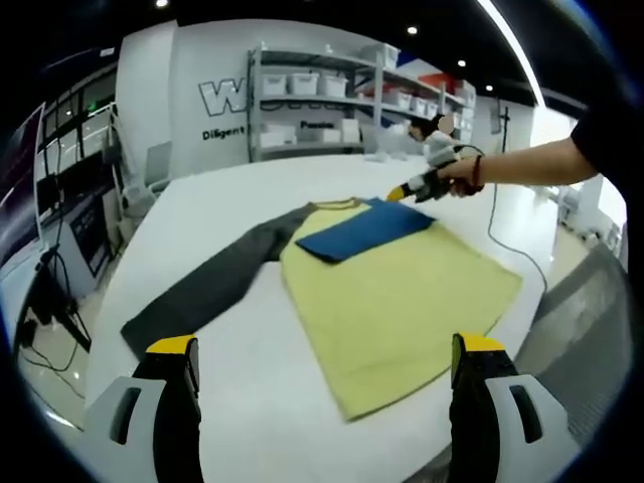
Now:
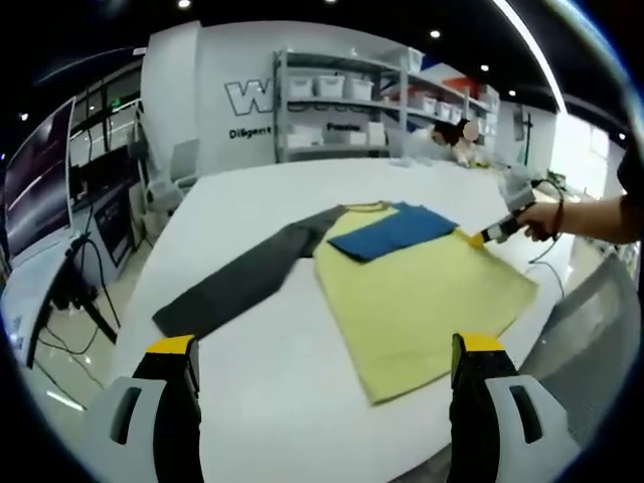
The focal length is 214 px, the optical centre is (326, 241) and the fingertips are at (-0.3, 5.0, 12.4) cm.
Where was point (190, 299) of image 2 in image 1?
[156, 310]
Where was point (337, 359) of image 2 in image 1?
[308, 372]
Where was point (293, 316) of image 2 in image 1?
[259, 326]
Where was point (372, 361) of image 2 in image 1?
[346, 373]
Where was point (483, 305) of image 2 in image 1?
[465, 303]
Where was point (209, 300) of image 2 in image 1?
[176, 309]
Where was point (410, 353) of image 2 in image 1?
[387, 362]
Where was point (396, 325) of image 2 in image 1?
[371, 331]
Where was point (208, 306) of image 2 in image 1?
[176, 316]
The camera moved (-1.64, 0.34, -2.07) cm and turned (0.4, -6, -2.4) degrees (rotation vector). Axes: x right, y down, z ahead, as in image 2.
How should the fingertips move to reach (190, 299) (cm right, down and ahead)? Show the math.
In image 1: (156, 310)
Lens distortion: too large to triangulate
Depth by eye ~ 25.4 cm
Right of the camera ~ -19.5 cm
Down from the camera ~ 8.3 cm
From the fingertips = (right, down, depth) - fingertips = (-19.5, 8.3, 25.4) - (-0.3, 5.0, 12.4) = (-19.2, 3.3, 13.0) cm
Is that point where the fingertips would close? no
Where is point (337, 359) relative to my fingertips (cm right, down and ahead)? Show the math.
In image 1: (308, 372)
Lens distortion: too large to triangulate
Depth by eye ~ 19.5 cm
Right of the camera ~ 1.1 cm
Down from the camera ~ 12.1 cm
From the fingertips = (right, down, depth) - fingertips = (1.1, 12.1, 19.5) - (-0.3, 5.0, 12.4) = (1.4, 7.1, 7.1) cm
Is that point where the fingertips would close? no
